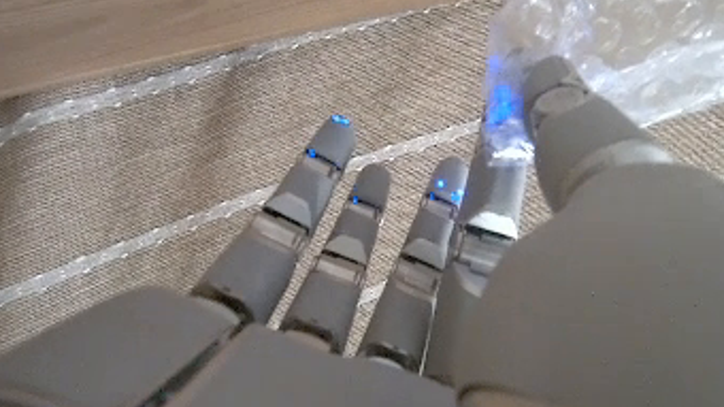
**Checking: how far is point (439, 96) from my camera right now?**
Along the camera's viewing axis, point (439, 96) is 438 mm out.

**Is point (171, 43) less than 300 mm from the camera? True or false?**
False.

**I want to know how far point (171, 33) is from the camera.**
The z-distance from the camera to point (171, 33) is 354 mm.

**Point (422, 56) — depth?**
The distance between the lens and point (422, 56) is 436 mm.

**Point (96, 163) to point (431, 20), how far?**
The estimated distance from point (431, 20) to point (96, 163) is 301 mm.

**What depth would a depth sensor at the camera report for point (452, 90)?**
The camera sees point (452, 90) at a depth of 439 mm.

